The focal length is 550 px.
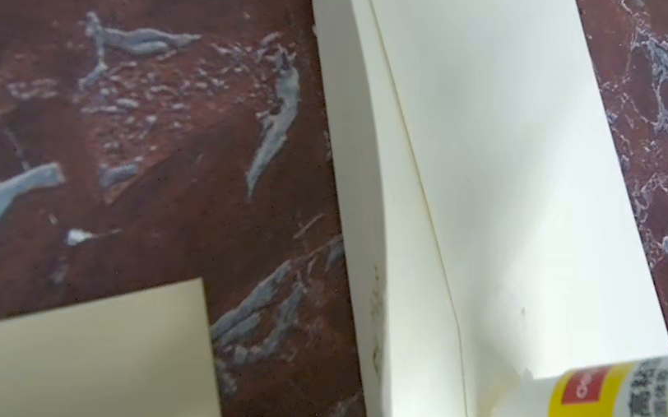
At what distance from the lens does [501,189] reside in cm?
16.2

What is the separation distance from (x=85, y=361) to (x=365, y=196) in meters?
0.065

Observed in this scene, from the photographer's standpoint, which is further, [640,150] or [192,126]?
[640,150]

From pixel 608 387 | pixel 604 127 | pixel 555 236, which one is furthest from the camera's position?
pixel 604 127

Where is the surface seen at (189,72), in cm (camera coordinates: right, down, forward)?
(-3.2, -3.0, 12.8)

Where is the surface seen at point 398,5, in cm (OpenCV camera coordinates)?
(2.0, -5.8, 16.0)

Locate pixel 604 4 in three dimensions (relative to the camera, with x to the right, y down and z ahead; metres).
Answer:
(0.113, -0.079, 0.213)

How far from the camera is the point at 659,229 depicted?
0.196 m

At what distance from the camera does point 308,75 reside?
142 millimetres

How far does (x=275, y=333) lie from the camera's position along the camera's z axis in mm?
125

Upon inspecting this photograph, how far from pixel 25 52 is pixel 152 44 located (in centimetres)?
2.4

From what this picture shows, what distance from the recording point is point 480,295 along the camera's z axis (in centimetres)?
15.1

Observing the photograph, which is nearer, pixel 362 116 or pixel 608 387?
pixel 608 387

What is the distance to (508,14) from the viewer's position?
0.183 meters

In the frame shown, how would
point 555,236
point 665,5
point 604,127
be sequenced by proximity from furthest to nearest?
point 665,5, point 604,127, point 555,236

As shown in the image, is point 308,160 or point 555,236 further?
point 555,236

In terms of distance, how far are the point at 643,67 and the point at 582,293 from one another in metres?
0.105

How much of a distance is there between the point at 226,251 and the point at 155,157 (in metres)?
0.024

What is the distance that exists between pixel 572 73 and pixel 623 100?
0.028m

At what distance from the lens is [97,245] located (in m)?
0.114

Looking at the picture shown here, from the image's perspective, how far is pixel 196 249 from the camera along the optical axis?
12.1cm

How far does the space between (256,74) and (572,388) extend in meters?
0.098

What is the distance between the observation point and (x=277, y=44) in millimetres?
140
